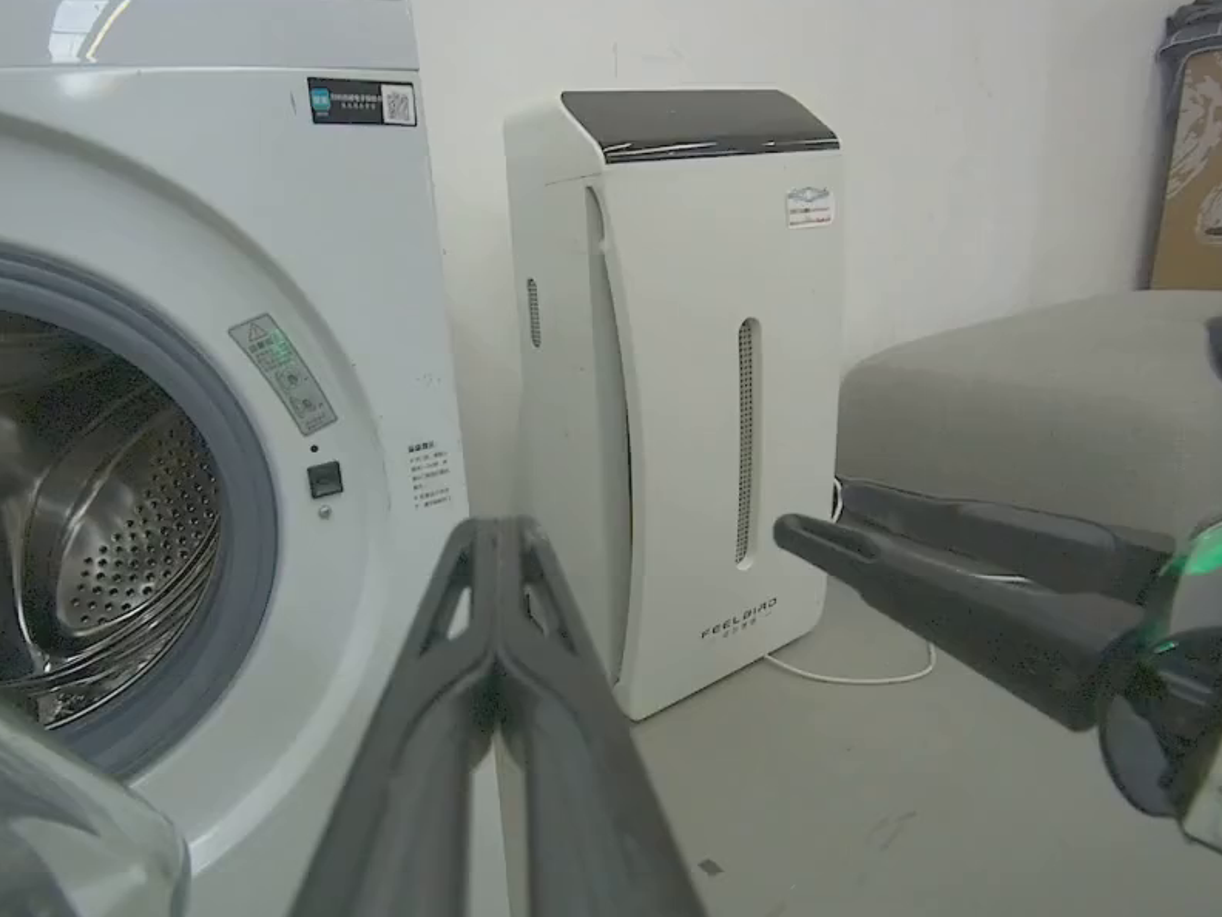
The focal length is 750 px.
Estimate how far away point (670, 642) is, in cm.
94.9
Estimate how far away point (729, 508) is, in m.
0.923
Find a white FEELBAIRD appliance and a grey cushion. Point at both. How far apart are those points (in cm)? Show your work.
White FEELBAIRD appliance: pixel (673, 179), depth: about 76.9 cm
Grey cushion: pixel (1056, 408), depth: about 104.6 cm
Offset in the image plane: about 64.3 cm
Depth offset = 104.6 - 76.9 = 27.7 cm
Straight-line distance = sqrt(offset in the image plane^2 + depth offset^2) = sqrt(64.3^2 + 27.7^2) = 70.0 cm
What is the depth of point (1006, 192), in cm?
160.9
